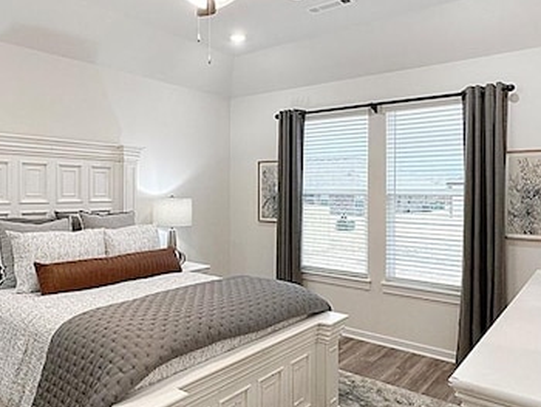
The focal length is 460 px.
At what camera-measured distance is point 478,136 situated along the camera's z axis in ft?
12.9

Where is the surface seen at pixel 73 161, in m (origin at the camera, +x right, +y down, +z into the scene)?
(-1.71, -0.34, 4.00)

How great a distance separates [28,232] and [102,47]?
1.83 m

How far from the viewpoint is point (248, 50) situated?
5.04 m

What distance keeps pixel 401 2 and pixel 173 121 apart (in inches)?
95.3

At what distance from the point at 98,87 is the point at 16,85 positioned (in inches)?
29.6

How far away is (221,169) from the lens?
5.59 m

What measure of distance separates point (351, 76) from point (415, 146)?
0.93 meters

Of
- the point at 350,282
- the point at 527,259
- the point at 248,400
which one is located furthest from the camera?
the point at 350,282

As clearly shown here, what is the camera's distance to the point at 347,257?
484 cm

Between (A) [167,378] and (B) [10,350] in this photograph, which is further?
(B) [10,350]

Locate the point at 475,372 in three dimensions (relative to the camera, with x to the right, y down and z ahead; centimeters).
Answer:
(49, 41, 111)

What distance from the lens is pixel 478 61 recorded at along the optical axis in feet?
13.4

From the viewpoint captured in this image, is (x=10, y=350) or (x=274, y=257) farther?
(x=274, y=257)

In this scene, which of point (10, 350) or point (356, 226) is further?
point (356, 226)

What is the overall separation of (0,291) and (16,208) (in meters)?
0.91

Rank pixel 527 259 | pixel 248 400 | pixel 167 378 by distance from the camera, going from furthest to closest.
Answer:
pixel 527 259, pixel 248 400, pixel 167 378

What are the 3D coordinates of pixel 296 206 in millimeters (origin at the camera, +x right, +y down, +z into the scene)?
(256, 63, 5006)

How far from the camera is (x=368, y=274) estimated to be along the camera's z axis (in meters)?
4.65

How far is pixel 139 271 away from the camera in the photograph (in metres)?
3.31

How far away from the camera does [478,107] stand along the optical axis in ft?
12.9

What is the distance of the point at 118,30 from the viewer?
4097mm

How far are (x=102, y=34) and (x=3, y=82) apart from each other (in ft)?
2.97
